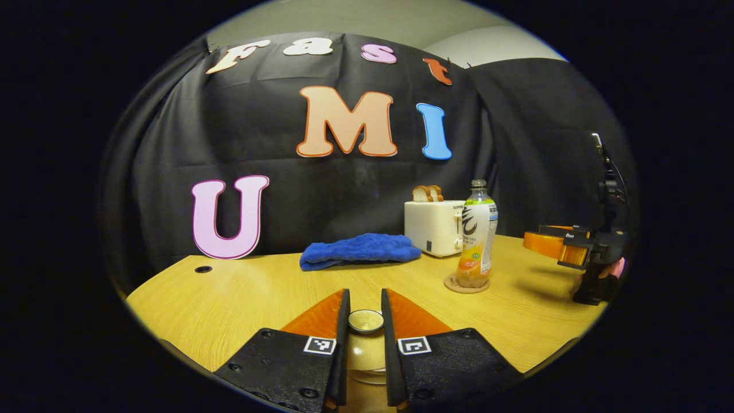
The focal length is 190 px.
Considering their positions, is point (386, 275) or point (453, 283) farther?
point (386, 275)

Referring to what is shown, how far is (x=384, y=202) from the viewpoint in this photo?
2.143 feet

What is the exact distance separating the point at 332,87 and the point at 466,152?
67.1 cm

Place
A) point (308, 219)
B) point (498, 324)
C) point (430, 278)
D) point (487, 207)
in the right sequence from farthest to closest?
point (308, 219)
point (430, 278)
point (487, 207)
point (498, 324)

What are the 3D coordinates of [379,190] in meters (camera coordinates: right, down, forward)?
(0.045, -0.074, 0.645)

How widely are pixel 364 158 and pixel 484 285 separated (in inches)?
21.83

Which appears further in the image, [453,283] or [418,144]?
[418,144]

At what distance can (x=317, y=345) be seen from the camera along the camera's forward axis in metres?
0.06

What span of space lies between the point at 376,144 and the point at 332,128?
0.17 m

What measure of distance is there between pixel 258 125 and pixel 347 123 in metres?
0.31

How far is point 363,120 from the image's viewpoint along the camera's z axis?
59.5 cm

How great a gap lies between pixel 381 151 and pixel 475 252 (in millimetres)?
506

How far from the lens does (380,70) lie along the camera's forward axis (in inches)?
24.19

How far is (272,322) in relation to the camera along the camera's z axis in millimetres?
184

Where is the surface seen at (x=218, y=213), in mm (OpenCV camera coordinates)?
(-469, 16, 442)

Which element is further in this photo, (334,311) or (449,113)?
(449,113)

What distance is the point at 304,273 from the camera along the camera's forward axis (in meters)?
0.38

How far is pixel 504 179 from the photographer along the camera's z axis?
0.77m

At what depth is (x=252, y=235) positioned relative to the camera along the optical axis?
0.48m

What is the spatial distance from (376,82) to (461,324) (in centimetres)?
90.0

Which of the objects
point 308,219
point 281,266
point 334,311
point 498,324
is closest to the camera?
point 334,311

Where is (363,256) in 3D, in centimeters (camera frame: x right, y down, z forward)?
(-0.6, 12.4, 40.9)

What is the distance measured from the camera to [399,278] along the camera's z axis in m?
0.34
